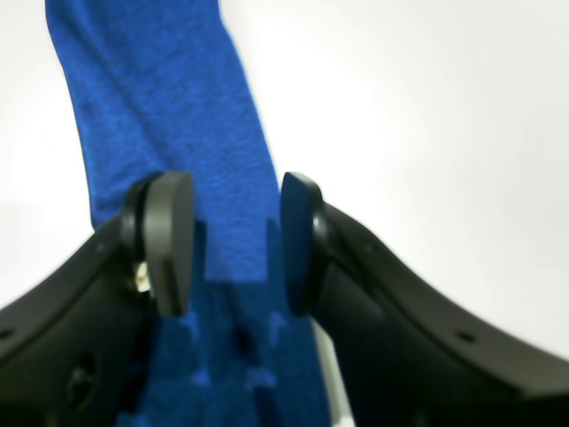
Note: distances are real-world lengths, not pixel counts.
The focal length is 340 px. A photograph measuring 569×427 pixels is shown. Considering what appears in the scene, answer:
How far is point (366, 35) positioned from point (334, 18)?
0.023m

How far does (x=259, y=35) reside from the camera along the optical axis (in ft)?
0.671

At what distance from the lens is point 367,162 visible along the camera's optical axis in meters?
0.199

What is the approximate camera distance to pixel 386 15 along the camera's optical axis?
0.214 metres

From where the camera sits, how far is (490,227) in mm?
201

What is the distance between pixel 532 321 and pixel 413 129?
123 mm

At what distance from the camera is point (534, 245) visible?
0.660 ft

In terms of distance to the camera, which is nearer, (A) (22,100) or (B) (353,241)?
(B) (353,241)

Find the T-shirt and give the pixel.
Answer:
[154, 84]

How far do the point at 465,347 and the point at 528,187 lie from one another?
0.190 meters

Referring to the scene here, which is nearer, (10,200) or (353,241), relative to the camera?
(353,241)

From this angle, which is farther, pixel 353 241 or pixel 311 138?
pixel 311 138

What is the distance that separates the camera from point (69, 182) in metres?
0.186

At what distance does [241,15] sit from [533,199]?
200mm

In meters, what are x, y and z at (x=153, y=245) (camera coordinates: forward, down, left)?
(0.083, 0.008, 0.033)

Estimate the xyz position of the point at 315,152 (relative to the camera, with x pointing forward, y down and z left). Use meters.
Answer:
(0.196, -0.035, -0.017)

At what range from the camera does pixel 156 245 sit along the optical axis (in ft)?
0.274

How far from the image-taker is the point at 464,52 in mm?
214
